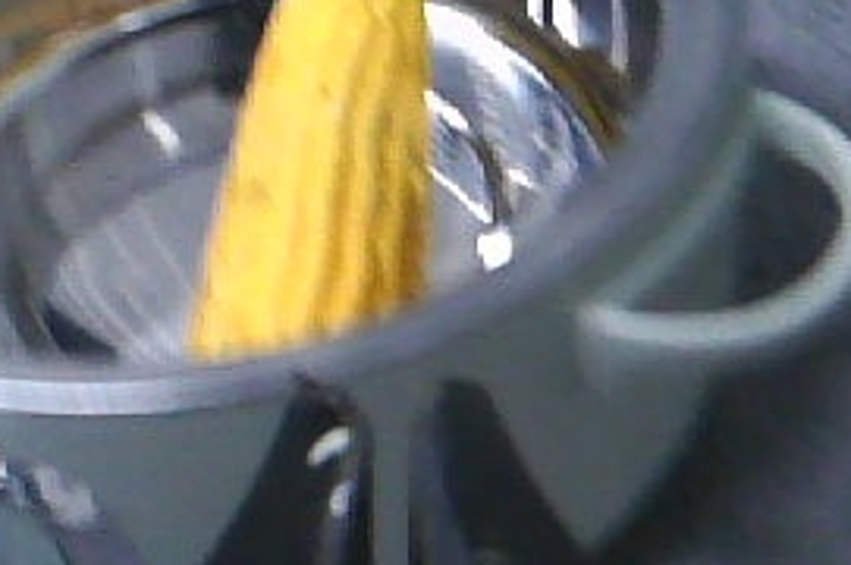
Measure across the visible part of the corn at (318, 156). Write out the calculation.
Real size: about 4.9 cm
Endpoints: (233, 140), (427, 177)
Apparent size = sqrt((427 - 233)^2 + (177 - 140)^2) = 197 px
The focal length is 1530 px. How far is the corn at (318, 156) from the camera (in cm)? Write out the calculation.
Distance from the camera = focal length * real size / apparent size = 1530 * 4.9 / 197 = 38.1 cm
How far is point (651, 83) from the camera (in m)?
0.319
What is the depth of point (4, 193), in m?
0.445
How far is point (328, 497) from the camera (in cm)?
9.5
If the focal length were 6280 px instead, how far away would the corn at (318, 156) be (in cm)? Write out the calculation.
Distance from the camera = focal length * real size / apparent size = 6280 * 4.9 / 197 = 156.2 cm
